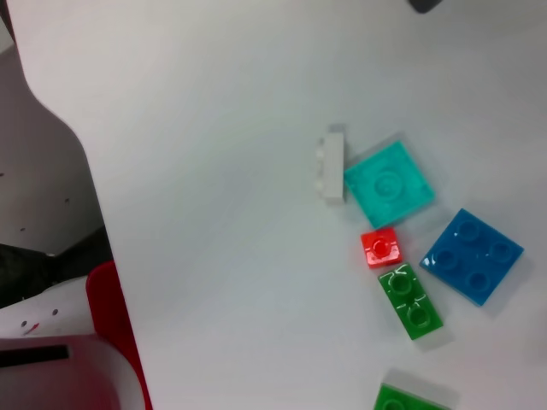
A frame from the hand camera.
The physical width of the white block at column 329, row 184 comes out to 0.011 metres.
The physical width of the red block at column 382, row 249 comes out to 0.015 metres.
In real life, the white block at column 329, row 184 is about 0.034 metres long.
